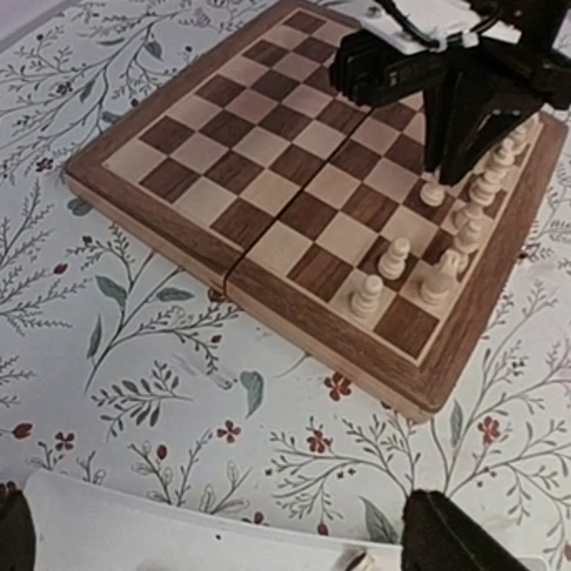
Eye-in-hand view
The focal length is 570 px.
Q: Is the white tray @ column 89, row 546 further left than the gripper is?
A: yep
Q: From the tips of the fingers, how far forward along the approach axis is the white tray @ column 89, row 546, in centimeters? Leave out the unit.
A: 10.4
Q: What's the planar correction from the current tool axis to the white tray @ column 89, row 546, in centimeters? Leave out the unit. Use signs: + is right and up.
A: (-6.7, -17.2)
